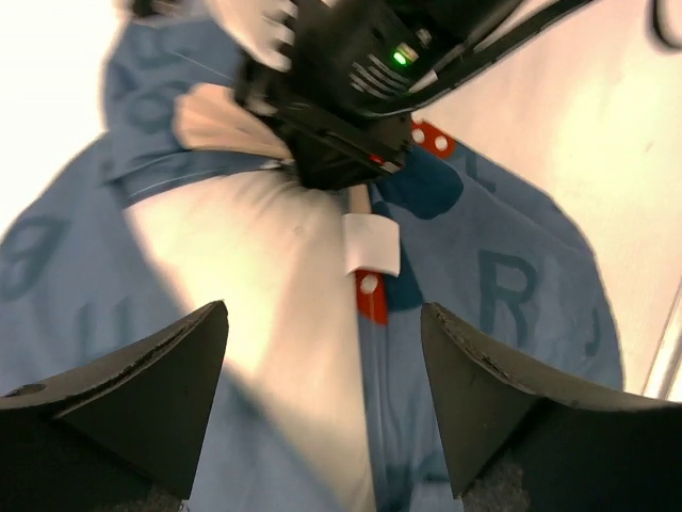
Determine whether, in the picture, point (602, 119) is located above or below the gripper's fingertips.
above

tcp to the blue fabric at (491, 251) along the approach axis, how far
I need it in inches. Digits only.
3.5

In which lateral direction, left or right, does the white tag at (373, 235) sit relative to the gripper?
right

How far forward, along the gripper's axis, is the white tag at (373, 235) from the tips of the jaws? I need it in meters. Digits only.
0.077

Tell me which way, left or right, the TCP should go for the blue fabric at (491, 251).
right

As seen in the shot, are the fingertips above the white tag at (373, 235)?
no

